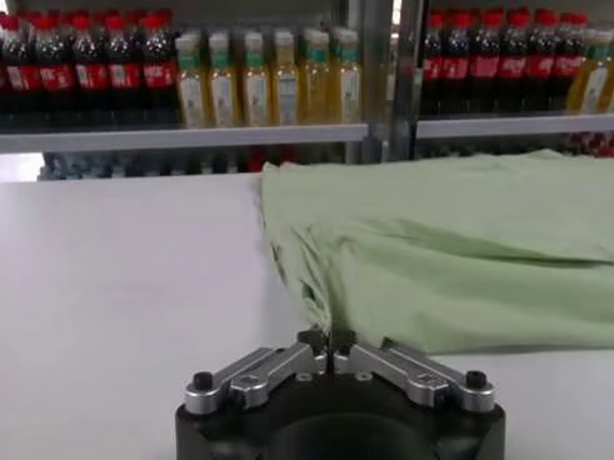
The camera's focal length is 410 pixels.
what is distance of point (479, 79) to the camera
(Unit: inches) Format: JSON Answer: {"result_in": 38.8}
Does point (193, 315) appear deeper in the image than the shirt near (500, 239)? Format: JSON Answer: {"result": false}
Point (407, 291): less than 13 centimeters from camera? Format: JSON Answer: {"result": false}
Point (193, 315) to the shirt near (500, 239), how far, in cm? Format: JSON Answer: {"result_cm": 22.7}
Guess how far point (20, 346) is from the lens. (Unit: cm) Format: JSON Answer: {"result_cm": 22.0}
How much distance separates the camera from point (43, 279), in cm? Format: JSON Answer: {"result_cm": 27.7}
